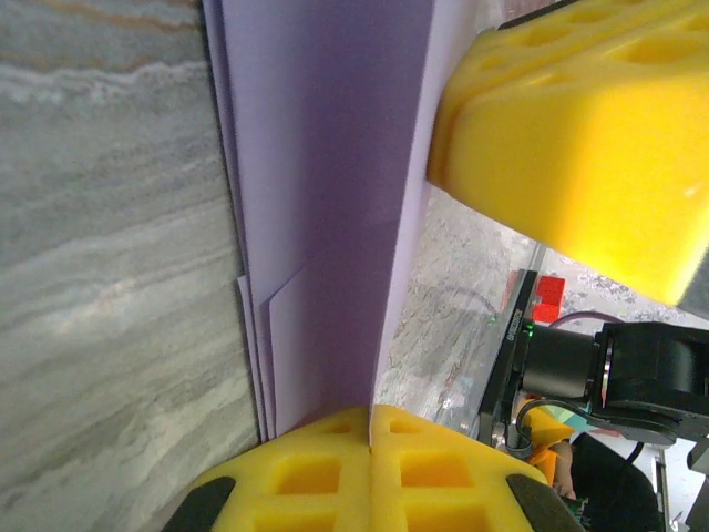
### The spot at pixel x=511, y=91 is how far from the camera? Tell me briefly.
About 6.0 cm.

### Which is the closer of the two, the spot at pixel x=536, y=394 or the spot at pixel x=234, y=236? Answer in a sentence.
That's the spot at pixel x=234, y=236.

### Distance of the spot at pixel x=290, y=248 from the lens? Tell me briefly.
Close to 7.0 cm.

### Report the depth value at the spot at pixel x=481, y=275. Tell me briefly.
Roughly 23.1 cm.

### Please tell me the depth of the spot at pixel x=343, y=252 as seen from the camera. Tell me briefly.
7.3 cm.

### The spot at pixel x=234, y=236 is how far from the spot at pixel x=481, y=275? Answer in a sentence.
The distance is about 18.8 cm.

### Estimate the distance between the camera and the spot at pixel x=379, y=111. Answer in a sentence.
The spot at pixel x=379, y=111 sits about 6.2 cm away.

### Let me check the distance from the spot at pixel x=290, y=248 to the spot at pixel x=343, y=252. Answer in a sentence.
That's roughly 0.9 cm.

